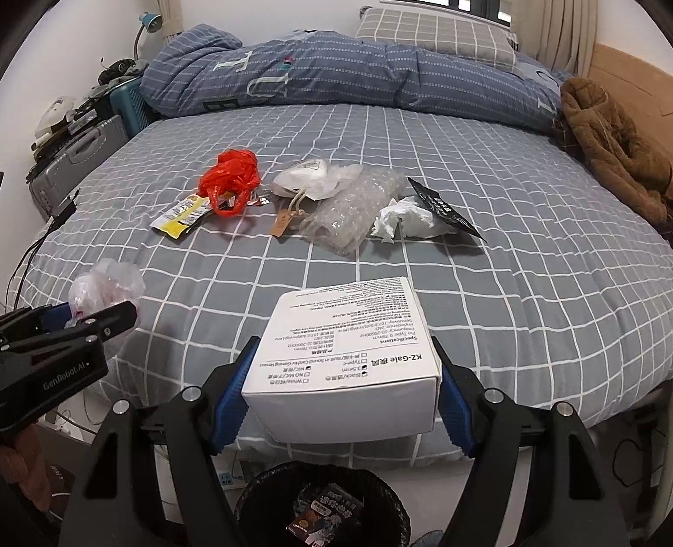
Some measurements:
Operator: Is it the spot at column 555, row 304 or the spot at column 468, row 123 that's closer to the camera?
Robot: spot at column 555, row 304
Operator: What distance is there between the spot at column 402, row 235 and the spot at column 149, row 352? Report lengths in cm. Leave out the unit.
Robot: 28.3
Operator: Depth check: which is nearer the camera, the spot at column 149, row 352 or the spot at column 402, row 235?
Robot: spot at column 149, row 352
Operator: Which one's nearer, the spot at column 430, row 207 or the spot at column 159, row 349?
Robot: spot at column 159, row 349
